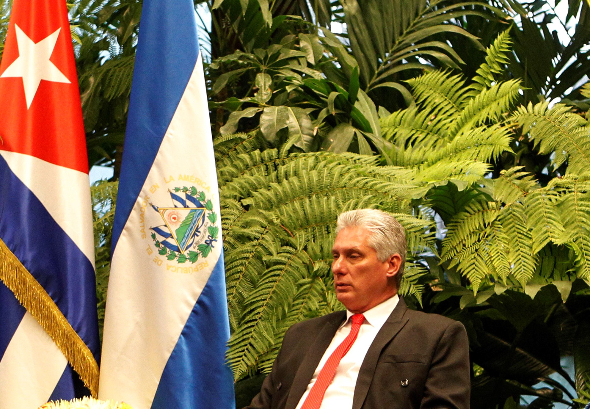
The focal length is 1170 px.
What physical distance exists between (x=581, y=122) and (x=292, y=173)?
108 centimetres

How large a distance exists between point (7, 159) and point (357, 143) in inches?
54.4

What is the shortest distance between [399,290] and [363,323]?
0.78 ft

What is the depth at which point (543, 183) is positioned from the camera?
481 cm

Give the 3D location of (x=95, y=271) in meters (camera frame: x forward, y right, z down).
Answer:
(4.28, -0.72, 0.25)

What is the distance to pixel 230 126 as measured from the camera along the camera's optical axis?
462 cm

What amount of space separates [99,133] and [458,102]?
1.56 m

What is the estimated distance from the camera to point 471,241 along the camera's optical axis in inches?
161

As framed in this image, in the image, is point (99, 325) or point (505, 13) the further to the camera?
point (505, 13)

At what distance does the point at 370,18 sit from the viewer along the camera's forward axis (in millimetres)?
5076

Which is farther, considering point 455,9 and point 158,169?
point 455,9

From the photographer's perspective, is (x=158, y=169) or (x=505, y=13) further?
(x=505, y=13)

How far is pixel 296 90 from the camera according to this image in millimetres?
4718

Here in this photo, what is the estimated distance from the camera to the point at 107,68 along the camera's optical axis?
4.86 metres

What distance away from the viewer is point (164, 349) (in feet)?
12.9

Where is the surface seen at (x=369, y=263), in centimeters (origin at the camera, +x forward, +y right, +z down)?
(365, 23, 18)

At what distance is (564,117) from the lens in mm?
4288

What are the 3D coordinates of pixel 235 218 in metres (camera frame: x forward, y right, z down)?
(4.22, -0.21, 0.05)

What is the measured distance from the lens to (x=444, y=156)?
430 cm

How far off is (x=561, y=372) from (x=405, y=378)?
1.11 meters

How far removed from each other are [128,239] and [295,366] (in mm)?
774
